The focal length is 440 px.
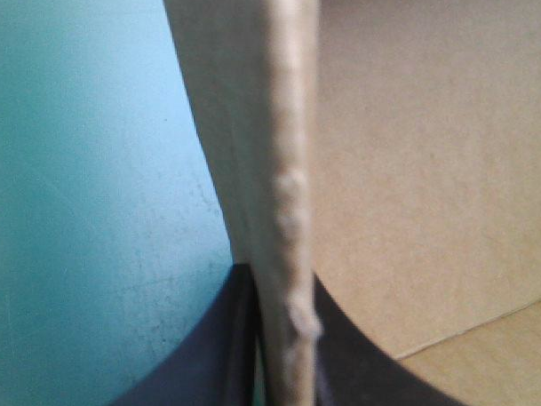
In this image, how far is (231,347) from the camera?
3.10 inches

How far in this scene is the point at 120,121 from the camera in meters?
0.385

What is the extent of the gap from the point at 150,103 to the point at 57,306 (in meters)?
0.186

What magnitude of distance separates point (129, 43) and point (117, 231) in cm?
18.8

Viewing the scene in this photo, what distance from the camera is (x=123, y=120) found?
38.5 centimetres

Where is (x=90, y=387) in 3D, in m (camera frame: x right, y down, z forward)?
(-0.124, 0.127, 0.313)

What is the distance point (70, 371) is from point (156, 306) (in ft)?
0.227

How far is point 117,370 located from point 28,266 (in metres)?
0.101

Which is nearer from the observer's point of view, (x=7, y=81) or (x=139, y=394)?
(x=139, y=394)

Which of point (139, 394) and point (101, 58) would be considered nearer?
point (139, 394)

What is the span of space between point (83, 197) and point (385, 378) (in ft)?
1.091

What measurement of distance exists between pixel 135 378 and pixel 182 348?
10.69 inches

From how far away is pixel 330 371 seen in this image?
7.1cm

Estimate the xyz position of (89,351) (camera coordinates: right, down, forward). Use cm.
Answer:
(-12.8, 10.5, 32.0)

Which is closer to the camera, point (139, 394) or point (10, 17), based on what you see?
point (139, 394)

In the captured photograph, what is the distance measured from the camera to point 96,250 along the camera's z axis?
342 mm

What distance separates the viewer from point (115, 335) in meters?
0.325

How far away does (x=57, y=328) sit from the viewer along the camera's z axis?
1.052ft

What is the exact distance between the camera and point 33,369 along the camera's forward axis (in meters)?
0.310

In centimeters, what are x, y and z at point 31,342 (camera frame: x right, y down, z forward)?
(-16.7, 9.7, 31.5)

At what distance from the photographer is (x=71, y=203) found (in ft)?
1.152
